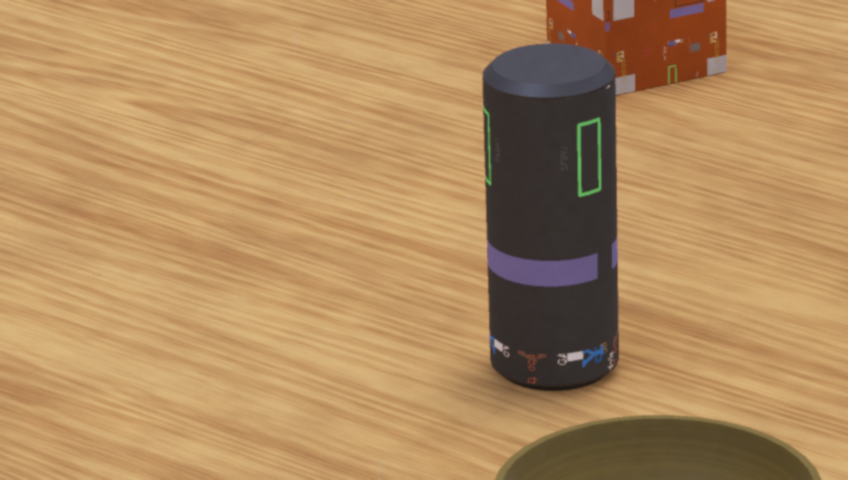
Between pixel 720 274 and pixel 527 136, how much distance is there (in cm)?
18.0

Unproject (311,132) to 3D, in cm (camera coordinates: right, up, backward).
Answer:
(-5.4, 5.1, -175.1)

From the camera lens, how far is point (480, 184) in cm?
168.6

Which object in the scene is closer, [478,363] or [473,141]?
[478,363]

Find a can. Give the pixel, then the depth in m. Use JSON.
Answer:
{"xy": [551, 215], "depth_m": 1.451}

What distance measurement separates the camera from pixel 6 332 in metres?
1.556

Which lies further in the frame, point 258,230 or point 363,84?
point 363,84

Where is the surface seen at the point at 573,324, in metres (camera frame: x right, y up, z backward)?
(0.060, -0.034, -1.471)

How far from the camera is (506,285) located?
57.96 inches

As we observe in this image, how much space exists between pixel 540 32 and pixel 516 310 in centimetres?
41.5

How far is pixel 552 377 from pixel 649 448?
0.365 feet

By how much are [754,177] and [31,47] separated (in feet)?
1.328

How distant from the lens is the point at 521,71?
144.6 cm

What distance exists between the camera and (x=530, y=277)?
146.4cm

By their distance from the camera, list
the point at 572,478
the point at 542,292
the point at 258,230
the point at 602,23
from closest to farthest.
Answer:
the point at 572,478
the point at 542,292
the point at 258,230
the point at 602,23

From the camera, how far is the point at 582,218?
4.772 feet

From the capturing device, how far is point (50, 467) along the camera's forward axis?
1439 millimetres

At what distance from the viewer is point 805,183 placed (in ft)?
5.495
